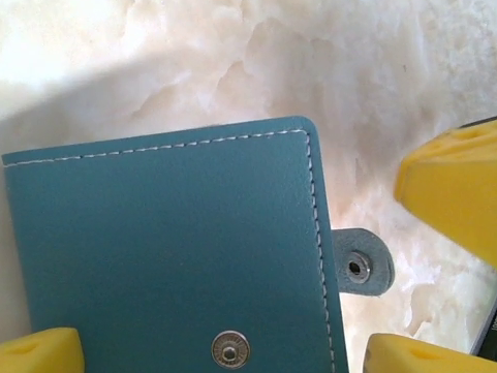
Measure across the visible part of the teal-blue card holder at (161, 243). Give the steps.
Actual span ≈ 7.1 cm
Opposite edges: (31, 319), (336, 279)
Apparent span = √((336 - 31)² + (319 - 279)²) = 308 px
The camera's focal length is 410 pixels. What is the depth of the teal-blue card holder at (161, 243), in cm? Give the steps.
Distance from the camera = focal length · actual span / apparent span = 410 · 7.1 / 308 = 9.5 cm
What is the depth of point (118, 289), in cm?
9.4
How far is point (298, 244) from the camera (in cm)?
9.1
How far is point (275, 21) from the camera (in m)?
0.178
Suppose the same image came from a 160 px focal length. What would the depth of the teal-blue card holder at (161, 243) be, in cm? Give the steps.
Distance from the camera = focal length · actual span / apparent span = 160 · 7.1 / 308 = 3.7 cm
